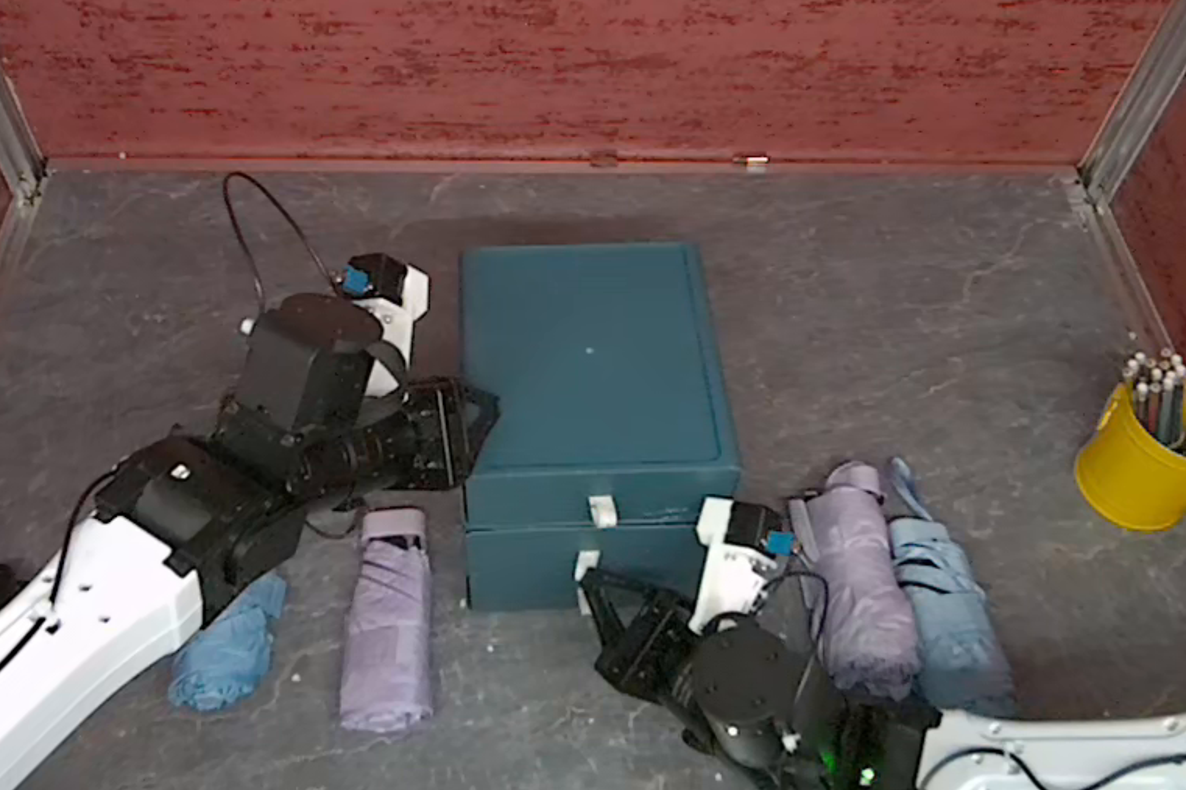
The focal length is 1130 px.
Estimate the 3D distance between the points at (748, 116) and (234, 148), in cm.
56.7
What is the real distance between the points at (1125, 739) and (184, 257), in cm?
91.3
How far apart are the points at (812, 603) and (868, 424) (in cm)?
19.8
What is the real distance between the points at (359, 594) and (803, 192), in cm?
63.9
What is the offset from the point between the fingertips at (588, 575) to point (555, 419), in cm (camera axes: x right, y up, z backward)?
-2.5, 11.6, 3.6
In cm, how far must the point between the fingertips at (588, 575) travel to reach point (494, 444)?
13.1
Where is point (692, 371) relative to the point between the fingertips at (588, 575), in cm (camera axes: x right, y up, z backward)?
7.4, 14.7, 0.4
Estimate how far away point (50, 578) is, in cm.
50.6
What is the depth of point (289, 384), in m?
0.58
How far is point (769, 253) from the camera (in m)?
1.16
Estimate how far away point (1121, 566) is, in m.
0.95
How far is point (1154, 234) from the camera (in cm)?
119.5
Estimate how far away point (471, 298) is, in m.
0.84
